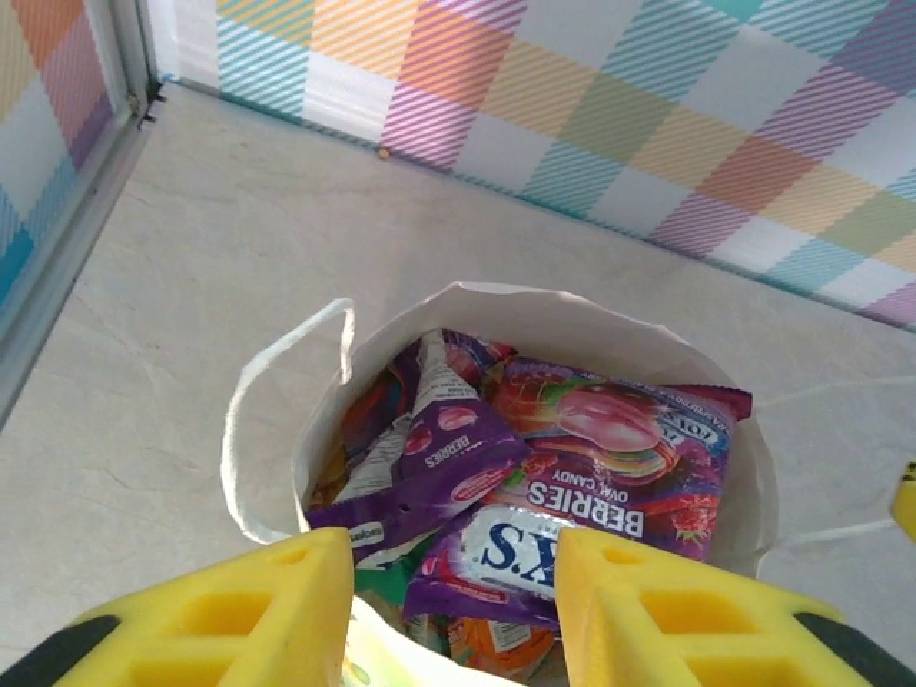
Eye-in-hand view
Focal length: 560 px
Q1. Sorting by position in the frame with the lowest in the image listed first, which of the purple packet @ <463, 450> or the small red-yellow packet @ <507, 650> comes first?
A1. the small red-yellow packet

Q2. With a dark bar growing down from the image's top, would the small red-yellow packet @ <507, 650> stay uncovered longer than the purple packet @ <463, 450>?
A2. yes

